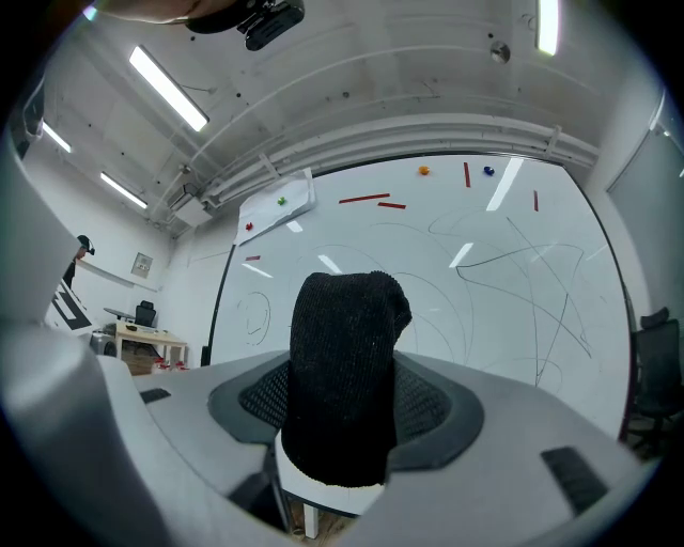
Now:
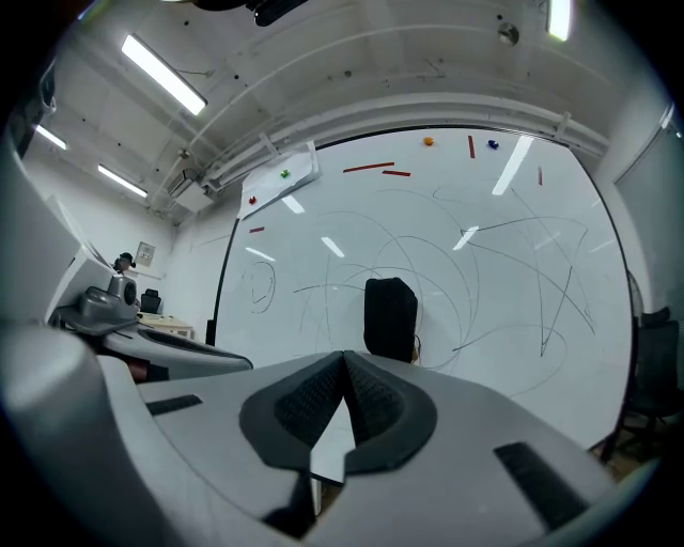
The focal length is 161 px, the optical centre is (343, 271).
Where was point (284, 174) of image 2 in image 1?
[281, 202]
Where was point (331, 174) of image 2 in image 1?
[327, 205]
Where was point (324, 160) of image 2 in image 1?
[320, 189]
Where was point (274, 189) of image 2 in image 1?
[270, 217]
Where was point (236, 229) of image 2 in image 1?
[233, 255]
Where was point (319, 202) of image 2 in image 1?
[314, 234]
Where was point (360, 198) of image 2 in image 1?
[355, 231]
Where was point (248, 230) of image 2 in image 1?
[244, 257]
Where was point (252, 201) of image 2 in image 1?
[249, 227]
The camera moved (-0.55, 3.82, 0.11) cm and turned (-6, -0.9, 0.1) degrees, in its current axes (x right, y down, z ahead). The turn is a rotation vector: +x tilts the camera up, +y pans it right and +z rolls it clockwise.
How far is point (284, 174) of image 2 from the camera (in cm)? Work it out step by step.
In image 1: (281, 202)
Lens distortion: too large to triangulate
Depth by eye ≈ 46.0 cm
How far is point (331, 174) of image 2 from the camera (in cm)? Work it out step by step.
In image 1: (327, 205)
Lens distortion: too large to triangulate
Depth by eye ≈ 39.6 cm
